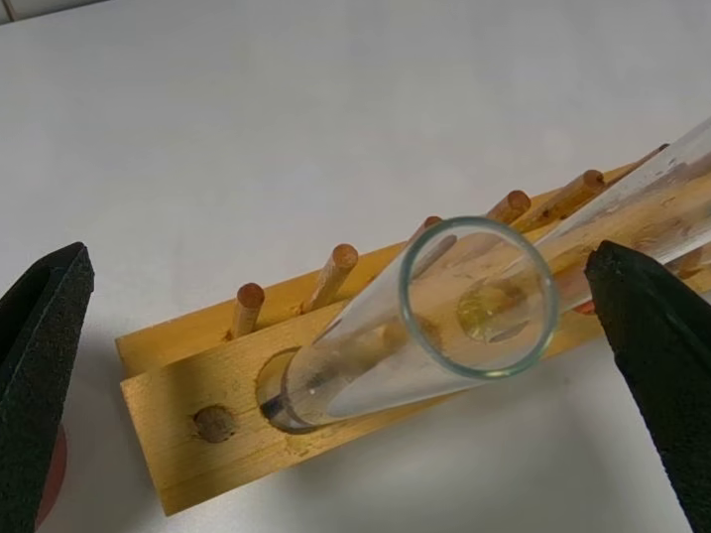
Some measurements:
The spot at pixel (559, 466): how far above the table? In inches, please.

0.0

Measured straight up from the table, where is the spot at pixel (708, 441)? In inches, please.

6.6

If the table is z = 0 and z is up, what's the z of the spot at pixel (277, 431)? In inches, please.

3.5

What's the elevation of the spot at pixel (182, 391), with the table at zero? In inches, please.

3.5

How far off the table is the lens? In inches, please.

9.9

